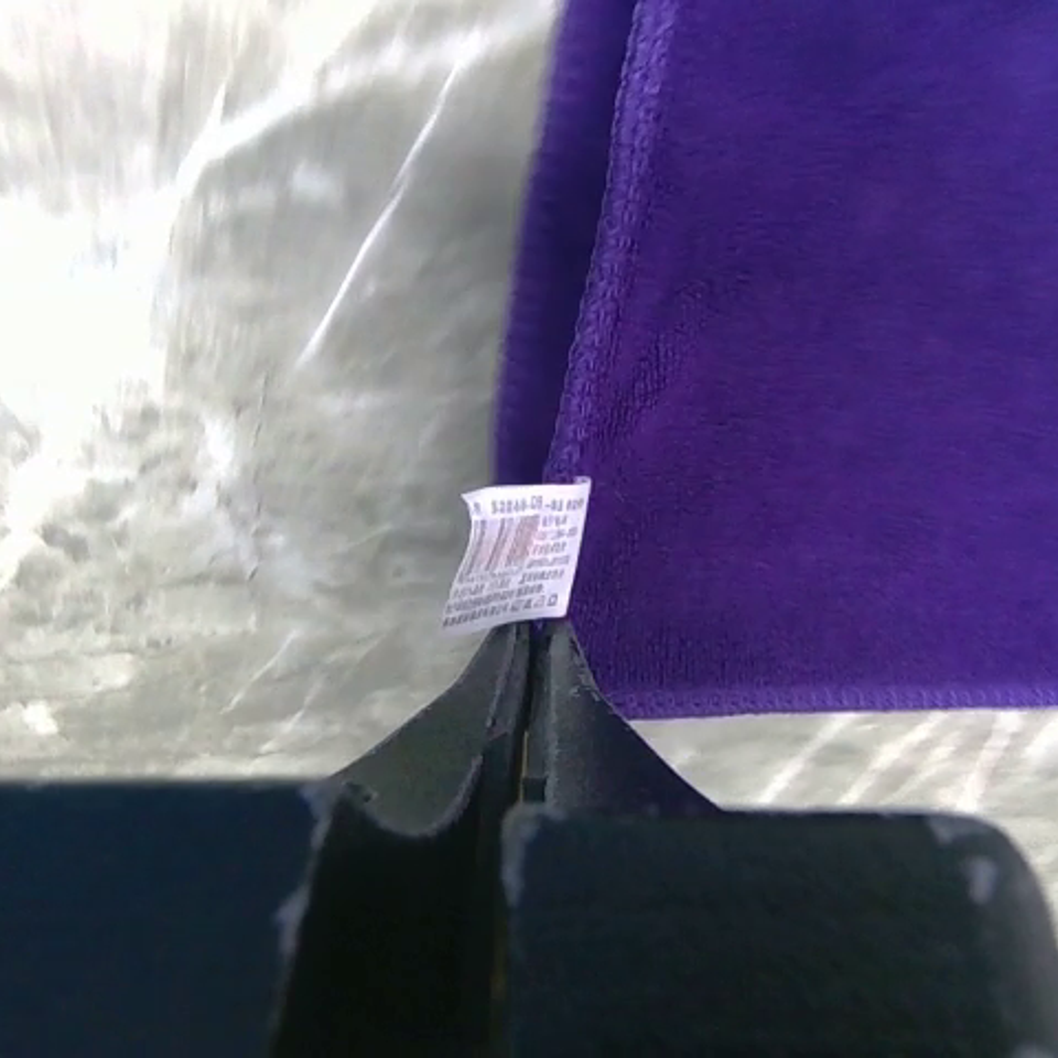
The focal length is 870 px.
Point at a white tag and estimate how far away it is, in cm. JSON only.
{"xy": [516, 574], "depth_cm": 12.9}
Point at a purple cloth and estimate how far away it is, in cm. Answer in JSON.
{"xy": [898, 329], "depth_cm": 17.2}
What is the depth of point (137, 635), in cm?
17.0
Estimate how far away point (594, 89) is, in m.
0.14
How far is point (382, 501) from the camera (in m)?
0.17
